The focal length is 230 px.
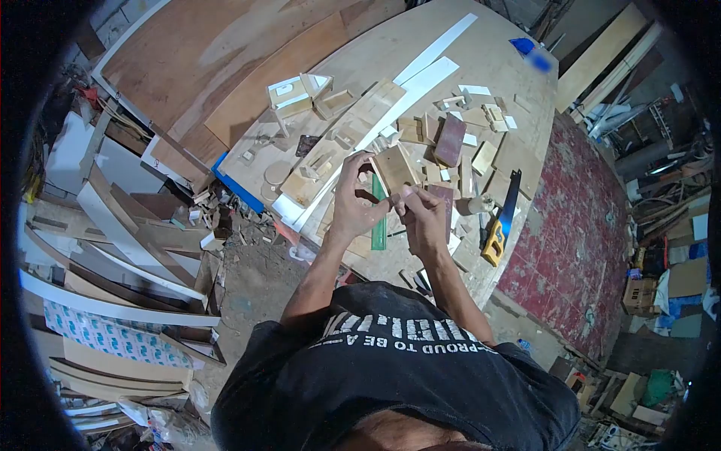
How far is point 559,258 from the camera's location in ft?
5.07

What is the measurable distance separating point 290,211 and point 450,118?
693 mm

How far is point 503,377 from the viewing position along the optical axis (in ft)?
0.64

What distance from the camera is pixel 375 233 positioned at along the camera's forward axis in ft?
2.48

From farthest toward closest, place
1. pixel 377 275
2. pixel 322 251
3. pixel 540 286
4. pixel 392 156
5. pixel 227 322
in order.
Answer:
pixel 540 286, pixel 227 322, pixel 377 275, pixel 322 251, pixel 392 156

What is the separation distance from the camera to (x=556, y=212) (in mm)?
1599

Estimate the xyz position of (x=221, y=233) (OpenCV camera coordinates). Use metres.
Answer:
(-1.037, 0.000, 1.334)

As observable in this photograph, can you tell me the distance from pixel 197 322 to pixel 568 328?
127.48 inches

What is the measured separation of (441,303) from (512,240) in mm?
615

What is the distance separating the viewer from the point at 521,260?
4.876 feet

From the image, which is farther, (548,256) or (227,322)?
(548,256)

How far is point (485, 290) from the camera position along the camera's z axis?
0.79 m

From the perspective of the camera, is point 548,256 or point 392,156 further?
point 548,256

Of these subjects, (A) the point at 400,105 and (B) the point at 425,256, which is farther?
(A) the point at 400,105

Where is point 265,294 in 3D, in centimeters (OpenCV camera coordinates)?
(-71.9, 40.9, 138.3)

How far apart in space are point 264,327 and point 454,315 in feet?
1.10

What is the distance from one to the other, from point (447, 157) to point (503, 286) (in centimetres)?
113.8

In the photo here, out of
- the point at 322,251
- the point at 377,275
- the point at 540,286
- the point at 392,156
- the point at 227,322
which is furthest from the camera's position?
the point at 540,286

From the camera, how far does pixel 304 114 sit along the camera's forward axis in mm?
782

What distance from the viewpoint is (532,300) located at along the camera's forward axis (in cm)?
146.7

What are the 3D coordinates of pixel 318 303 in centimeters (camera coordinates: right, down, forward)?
(-9.7, 12.3, 38.9)

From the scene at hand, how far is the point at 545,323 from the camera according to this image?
4.847 ft

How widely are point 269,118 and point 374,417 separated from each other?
922 millimetres
